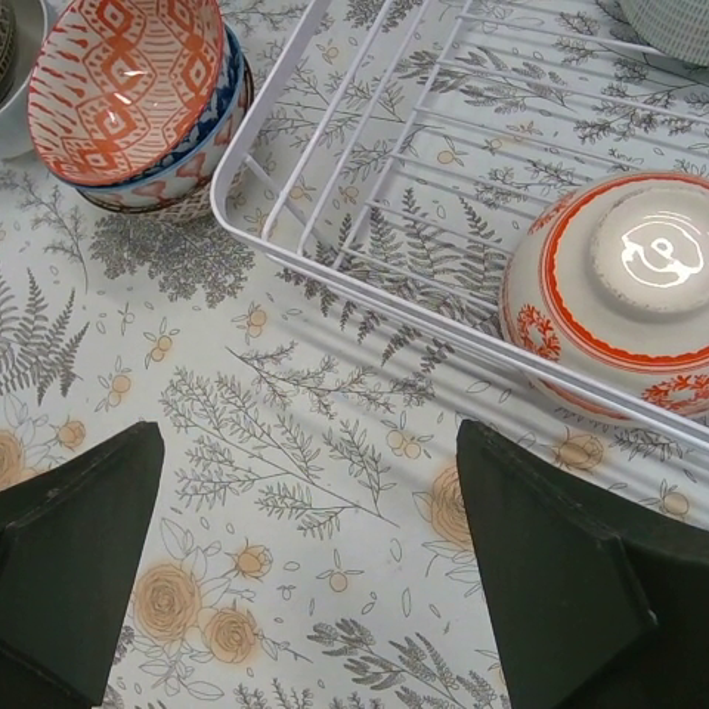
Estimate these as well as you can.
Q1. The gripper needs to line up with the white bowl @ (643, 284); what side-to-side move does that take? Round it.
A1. Something like 12 centimetres right.

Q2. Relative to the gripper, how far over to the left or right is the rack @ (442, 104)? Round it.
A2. About 7 centimetres right, I think.

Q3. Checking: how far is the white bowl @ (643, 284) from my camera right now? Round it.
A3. It's 20 centimetres away.

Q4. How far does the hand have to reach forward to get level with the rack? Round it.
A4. 25 centimetres.

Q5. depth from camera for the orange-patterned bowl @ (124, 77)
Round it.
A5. 33 centimetres or so.

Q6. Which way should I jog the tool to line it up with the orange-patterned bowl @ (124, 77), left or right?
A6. Left!

